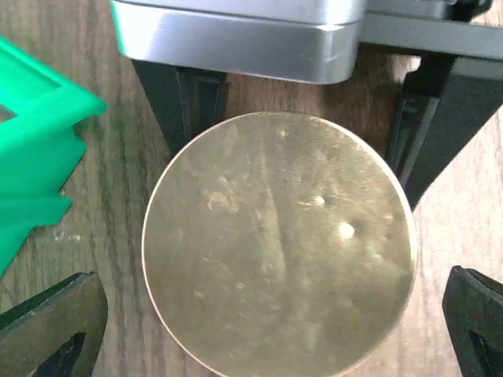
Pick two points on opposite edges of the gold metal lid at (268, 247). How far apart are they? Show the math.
Actual size: about 8.2 cm
Endpoints: (143, 247), (416, 247)
Size in the image = 416 - 143 = 273 px
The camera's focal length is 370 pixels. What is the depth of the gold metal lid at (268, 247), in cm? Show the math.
Depth = focal length * actual size / size in the image = 370 * 8.2 / 273 = 11.1 cm
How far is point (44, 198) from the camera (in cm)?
15.9
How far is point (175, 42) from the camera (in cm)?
6.5
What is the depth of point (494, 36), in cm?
10.0
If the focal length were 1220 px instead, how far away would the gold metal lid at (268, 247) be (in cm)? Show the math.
Depth = focal length * actual size / size in the image = 1220 * 8.2 / 273 = 36.6 cm
